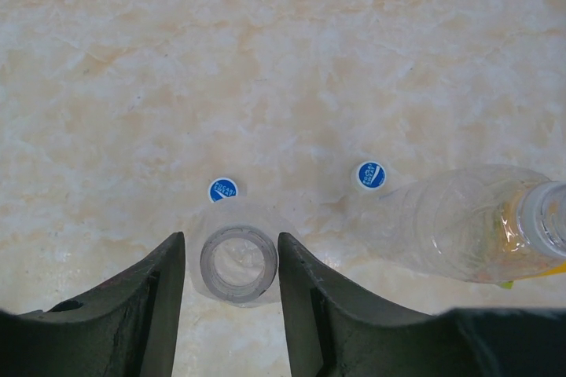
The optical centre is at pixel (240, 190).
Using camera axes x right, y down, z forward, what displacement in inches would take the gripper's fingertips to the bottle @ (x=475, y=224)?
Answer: (4.7, -0.2, 0.6)
